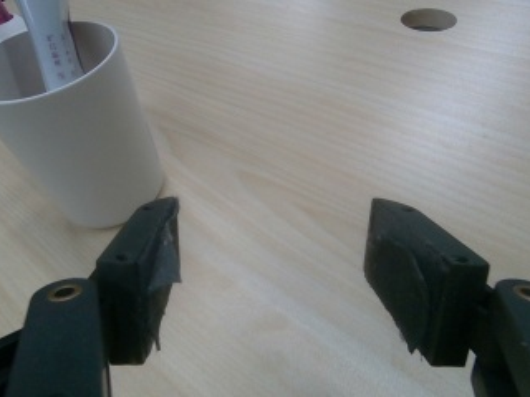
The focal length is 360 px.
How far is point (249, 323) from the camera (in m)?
0.176
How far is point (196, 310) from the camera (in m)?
0.184
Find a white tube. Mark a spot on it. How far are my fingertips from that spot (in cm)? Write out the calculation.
Where the fingertips would meet: pixel (268, 219), depth ~ 11.2 cm
White tube: pixel (48, 38), depth ~ 16.5 cm
Forward = object depth - fingertip depth = 16.5 - 11.2 = 5.3 cm
Right of the fingertips ~ -9.7 cm
Down from the fingertips ~ -8.0 cm
Distance = sqrt(forward**2 + right**2 + down**2) = sqrt(5.3**2 + (-9.7)**2 + (-8.0)**2) = 13.6 cm
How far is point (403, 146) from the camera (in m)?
0.240
